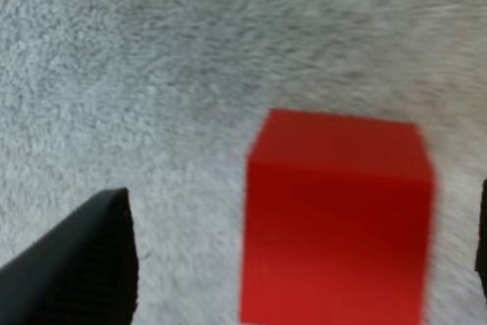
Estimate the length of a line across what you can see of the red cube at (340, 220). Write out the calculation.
Actual span ≈ 3.8 cm
Edge pixels: (245, 216), (430, 225)
Span in pixels = √((430 − 245)² + (225 − 216)²) = 185 px
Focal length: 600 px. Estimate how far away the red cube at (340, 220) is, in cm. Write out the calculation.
Depth = focal length × actual span ÷ span in pixels = 600 × 3.8 ÷ 185 = 12.3 cm
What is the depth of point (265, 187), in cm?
12.4
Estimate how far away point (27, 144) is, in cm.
17.1
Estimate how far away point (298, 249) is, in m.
0.125
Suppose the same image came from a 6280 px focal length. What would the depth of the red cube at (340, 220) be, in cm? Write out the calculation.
Depth = focal length × actual span ÷ span in pixels = 6280 × 3.8 ÷ 185 = 129.0 cm
